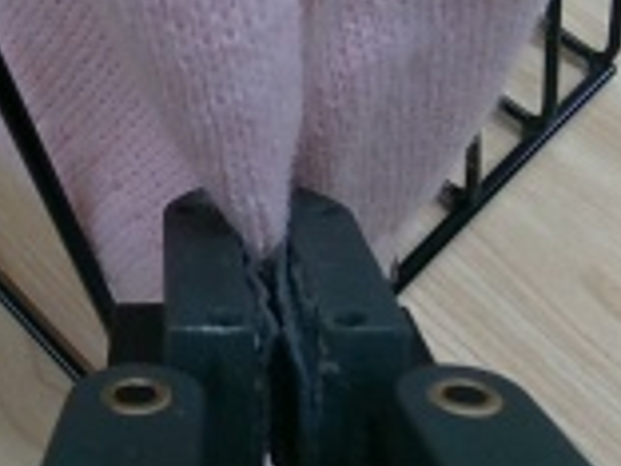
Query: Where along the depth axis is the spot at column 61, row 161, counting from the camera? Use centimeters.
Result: 12.4 centimeters
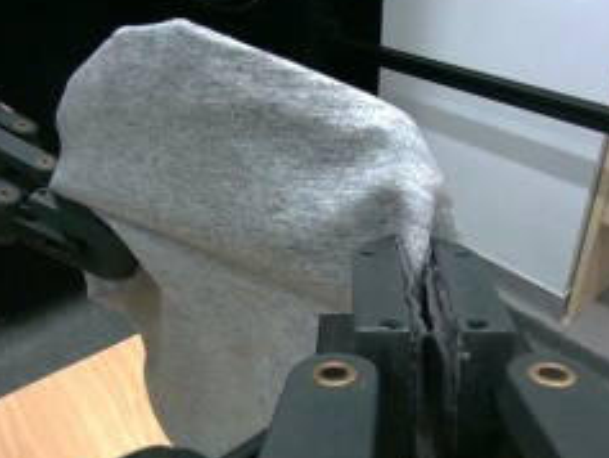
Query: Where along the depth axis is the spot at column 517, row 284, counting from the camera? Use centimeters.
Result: 157.1 centimeters
